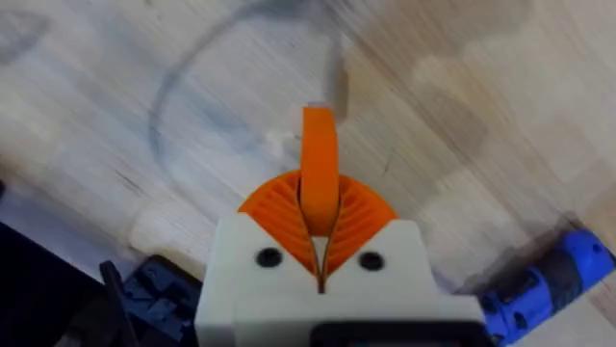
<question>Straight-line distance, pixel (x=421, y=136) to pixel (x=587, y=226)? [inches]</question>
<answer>6.8</answer>
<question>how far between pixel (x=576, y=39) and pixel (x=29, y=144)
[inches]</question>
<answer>15.8</answer>
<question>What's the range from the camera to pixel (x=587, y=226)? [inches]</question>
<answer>11.9</answer>
